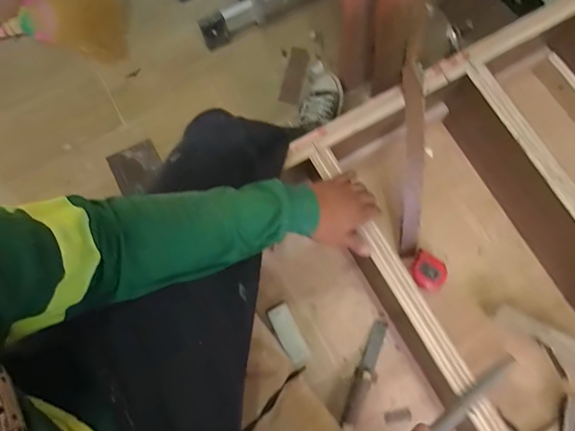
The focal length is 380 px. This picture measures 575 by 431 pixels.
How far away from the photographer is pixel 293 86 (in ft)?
3.52

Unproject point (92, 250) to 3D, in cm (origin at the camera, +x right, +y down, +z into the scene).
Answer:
(-18.5, 3.3, 36.0)

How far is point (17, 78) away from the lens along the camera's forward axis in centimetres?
108.4

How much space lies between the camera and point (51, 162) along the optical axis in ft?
3.59

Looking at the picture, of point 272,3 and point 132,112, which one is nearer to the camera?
point 272,3

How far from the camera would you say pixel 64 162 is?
1084 millimetres

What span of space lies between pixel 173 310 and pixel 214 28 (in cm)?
84.7

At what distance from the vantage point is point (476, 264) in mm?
693

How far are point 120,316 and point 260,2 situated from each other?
2.981ft

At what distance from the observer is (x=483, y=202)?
2.319 feet

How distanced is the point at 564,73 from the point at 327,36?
22.71 inches

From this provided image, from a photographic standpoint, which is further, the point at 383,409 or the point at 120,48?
the point at 120,48

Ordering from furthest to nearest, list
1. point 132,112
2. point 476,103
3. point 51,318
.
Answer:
point 132,112, point 476,103, point 51,318

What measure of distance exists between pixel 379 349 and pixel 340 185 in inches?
12.60

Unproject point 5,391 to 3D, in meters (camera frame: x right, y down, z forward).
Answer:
(-0.171, 0.107, 0.230)

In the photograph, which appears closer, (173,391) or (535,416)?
(173,391)

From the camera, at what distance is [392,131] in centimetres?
70.7

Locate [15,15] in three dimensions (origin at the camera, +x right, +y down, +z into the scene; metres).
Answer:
(-0.818, -0.601, 1.142)

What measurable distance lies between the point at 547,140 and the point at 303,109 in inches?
21.39

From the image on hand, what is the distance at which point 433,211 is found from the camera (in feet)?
2.42

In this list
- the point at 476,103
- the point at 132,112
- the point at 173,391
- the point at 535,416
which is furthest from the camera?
the point at 132,112

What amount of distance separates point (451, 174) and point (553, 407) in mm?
432

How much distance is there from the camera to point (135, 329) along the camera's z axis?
419mm
